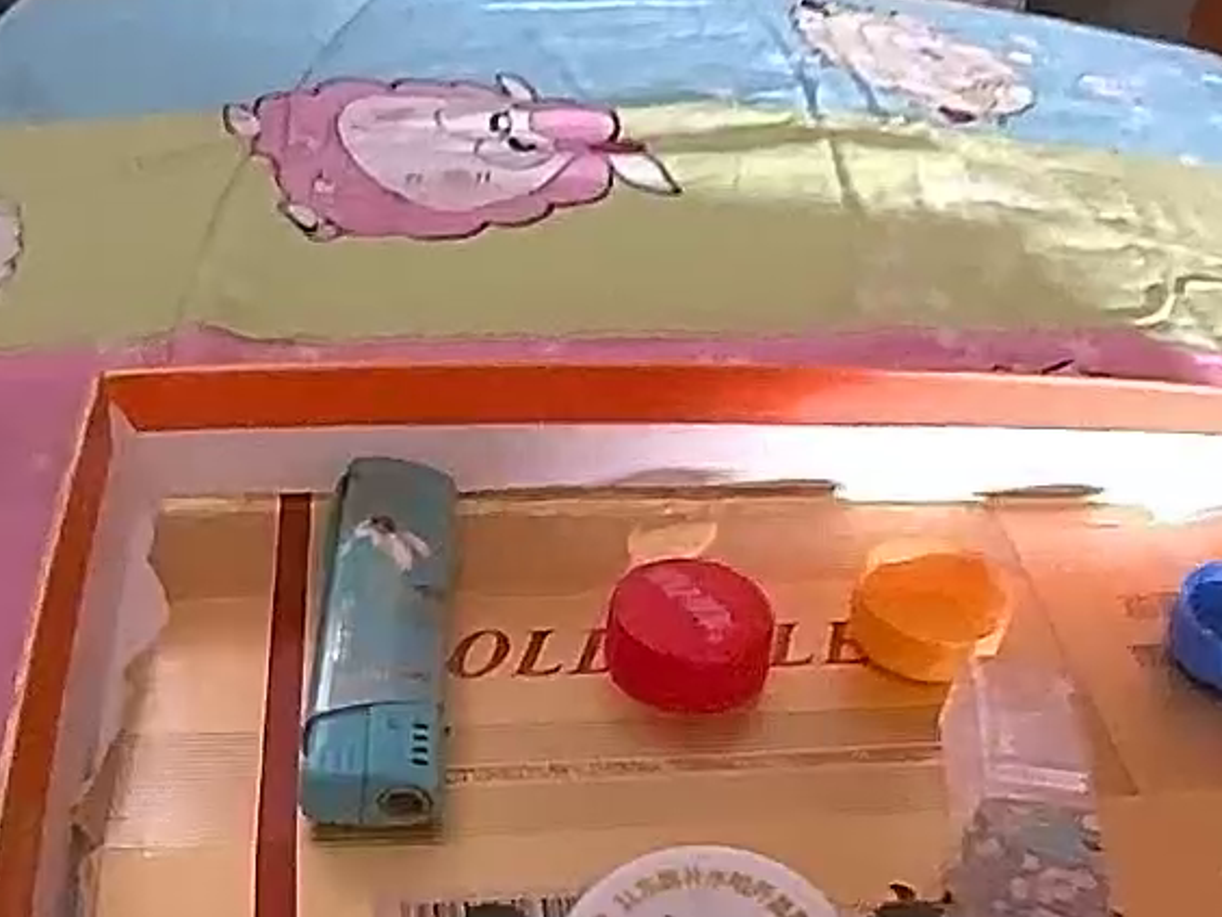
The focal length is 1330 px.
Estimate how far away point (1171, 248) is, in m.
0.403
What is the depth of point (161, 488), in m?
0.247
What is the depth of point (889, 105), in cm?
43.6
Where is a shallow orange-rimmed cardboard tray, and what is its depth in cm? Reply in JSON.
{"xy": [29, 735], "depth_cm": 17.8}
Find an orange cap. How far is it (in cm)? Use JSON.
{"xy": [932, 610], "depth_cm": 24.7}
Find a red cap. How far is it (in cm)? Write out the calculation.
Position in the image: (690, 631)
Opposite edges: (602, 630), (777, 642)
Apparent size = √((777 - 602)² + (642 - 630)²) = 175 px
Real size ≈ 3.1 cm
Distance = focal length · real size / apparent size = 1330 · 3.1 / 175 = 23.6 cm
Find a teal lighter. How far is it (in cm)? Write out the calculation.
Position in the image: (380, 675)
Opposite edges: (315, 645), (447, 650)
Apparent size = √((447 - 315)² + (650 - 645)²) = 132 px
Real size ≈ 2.2 cm
Distance = focal length · real size / apparent size = 1330 · 2.2 / 132 = 22.2 cm
